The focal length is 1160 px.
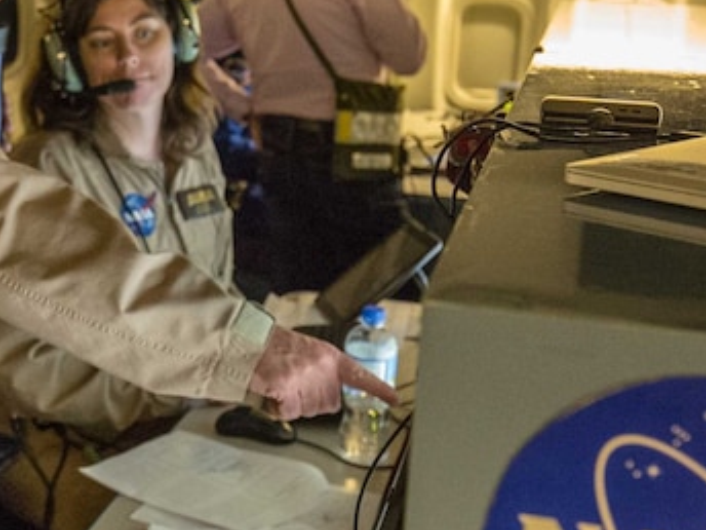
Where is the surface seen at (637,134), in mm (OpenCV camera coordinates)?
(243, -115, 1070)

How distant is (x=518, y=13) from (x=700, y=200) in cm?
390

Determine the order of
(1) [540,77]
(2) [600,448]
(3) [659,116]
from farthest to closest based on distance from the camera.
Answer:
(1) [540,77]
(3) [659,116]
(2) [600,448]

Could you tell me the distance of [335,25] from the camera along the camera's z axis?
11.9 ft

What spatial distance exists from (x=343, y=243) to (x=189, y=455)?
1884 mm

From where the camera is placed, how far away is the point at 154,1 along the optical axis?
2.22m

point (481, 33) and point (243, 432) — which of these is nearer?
point (243, 432)

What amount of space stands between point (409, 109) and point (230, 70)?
83cm

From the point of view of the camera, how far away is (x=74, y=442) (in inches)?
77.4

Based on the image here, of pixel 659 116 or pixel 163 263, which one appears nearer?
pixel 659 116

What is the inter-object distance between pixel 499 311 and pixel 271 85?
10.6 feet

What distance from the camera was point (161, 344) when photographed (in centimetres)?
141

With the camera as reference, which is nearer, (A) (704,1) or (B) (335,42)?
(B) (335,42)

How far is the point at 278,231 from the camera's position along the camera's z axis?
12.1 ft

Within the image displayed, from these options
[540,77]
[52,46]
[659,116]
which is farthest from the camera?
[52,46]

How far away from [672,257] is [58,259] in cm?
91

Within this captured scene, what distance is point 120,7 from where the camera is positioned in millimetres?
2173

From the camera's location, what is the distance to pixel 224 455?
5.78ft

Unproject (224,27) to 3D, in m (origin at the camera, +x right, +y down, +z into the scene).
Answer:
(-0.43, -0.79, 3.82)

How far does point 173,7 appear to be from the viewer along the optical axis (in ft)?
7.47

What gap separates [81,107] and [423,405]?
66.5 inches

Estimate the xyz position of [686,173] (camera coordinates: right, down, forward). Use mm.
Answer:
(213, -61, 804)

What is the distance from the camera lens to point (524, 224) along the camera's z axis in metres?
0.75
